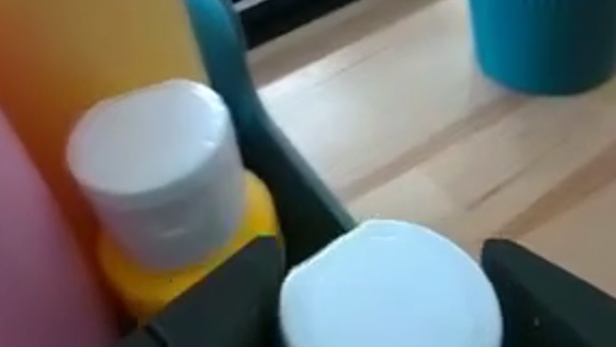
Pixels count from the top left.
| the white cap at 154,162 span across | 23mm |
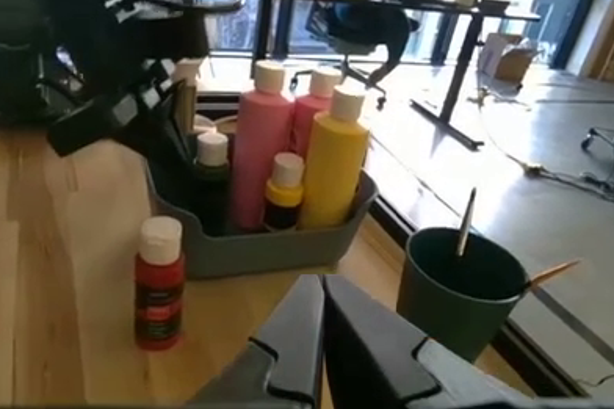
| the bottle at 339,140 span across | 46mm |
